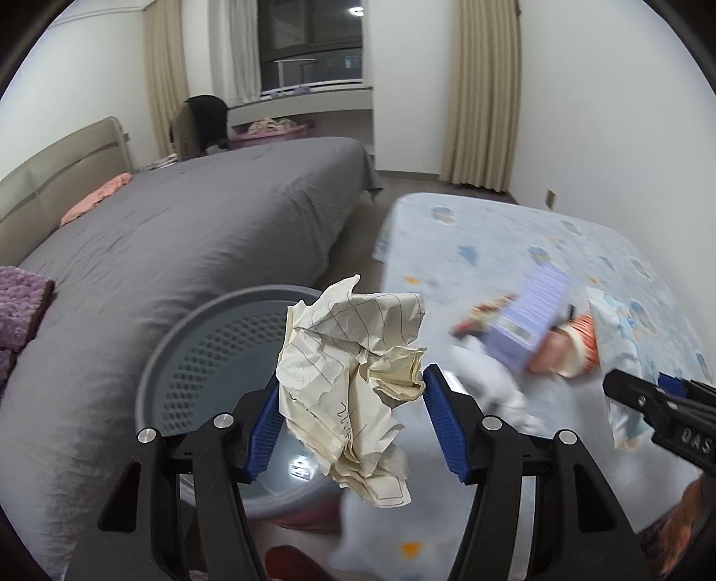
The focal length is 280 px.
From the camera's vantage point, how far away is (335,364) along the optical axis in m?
0.101

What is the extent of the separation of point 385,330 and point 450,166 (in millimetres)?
2045

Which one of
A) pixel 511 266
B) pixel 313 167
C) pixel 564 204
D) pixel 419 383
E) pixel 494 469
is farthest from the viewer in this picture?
pixel 564 204

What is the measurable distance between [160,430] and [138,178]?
1.913 m

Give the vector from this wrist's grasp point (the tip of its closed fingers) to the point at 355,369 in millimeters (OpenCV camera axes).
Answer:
(-1, -8, -26)

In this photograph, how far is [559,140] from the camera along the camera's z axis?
94.6cm

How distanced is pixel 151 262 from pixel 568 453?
0.556m

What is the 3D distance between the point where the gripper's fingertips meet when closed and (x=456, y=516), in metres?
0.149

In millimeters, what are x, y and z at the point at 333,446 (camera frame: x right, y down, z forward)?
(-9, 51, 86)

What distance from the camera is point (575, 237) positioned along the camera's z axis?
459 millimetres

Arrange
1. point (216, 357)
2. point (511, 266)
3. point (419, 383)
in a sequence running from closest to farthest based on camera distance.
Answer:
point (419, 383) < point (216, 357) < point (511, 266)

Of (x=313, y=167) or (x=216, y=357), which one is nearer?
(x=216, y=357)

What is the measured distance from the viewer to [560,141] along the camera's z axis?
93.7cm

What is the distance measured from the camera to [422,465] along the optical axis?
185 mm

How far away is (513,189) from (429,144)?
0.710 metres

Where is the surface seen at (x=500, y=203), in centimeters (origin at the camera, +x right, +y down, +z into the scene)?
(34.1, -23.2, 57.3)

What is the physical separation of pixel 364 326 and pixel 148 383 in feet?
0.896

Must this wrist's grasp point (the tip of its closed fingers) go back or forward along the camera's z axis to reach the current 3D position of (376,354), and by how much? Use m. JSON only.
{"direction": "back", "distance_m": 0.023}

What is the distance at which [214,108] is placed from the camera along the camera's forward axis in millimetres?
1442

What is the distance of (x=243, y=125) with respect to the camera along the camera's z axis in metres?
2.095

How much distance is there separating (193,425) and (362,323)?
0.315 meters

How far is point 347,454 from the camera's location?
8.8 cm

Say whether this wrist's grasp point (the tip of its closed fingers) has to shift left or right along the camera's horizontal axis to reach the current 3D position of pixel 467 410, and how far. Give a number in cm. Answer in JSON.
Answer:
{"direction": "right", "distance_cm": 3.7}

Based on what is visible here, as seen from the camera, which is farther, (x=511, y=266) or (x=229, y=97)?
(x=229, y=97)

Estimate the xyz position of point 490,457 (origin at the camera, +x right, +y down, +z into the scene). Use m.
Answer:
(0.036, 0.044, 0.060)

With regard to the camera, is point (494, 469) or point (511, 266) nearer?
point (494, 469)

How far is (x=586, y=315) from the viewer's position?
0.222 meters
